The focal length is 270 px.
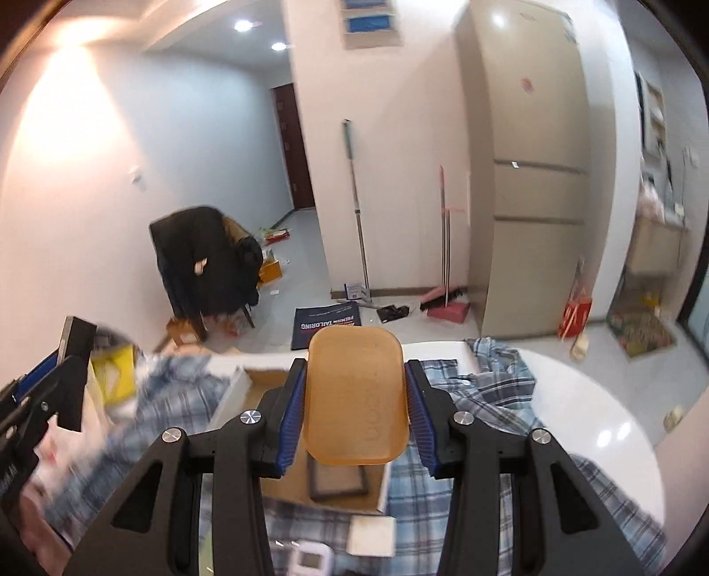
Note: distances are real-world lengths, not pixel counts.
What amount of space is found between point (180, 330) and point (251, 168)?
2.313 meters

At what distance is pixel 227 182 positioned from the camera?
100.81 inches

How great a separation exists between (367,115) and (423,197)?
577mm

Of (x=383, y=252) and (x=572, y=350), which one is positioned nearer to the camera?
(x=572, y=350)

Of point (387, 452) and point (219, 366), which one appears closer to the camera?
point (387, 452)

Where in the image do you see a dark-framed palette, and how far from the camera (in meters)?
(338, 480), 0.267 meters

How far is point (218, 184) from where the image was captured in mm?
2415

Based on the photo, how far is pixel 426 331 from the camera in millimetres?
1535

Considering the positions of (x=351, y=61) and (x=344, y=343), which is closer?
(x=344, y=343)

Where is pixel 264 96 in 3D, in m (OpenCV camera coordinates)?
(-1.330, -2.979, 3.106)

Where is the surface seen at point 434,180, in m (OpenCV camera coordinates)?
(0.459, -0.654, 1.409)

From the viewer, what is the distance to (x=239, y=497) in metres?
0.045

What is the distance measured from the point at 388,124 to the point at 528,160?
2.581 feet

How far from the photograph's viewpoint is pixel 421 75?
42.86 inches

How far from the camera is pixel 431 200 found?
147.2 cm

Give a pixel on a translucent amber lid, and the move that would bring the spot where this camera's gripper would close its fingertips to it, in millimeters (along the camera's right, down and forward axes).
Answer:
(356,396), offset (0, 4, -24)

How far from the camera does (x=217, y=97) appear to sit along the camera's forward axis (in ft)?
6.953

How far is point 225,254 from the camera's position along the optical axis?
1.352 metres

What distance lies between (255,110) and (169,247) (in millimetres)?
2882
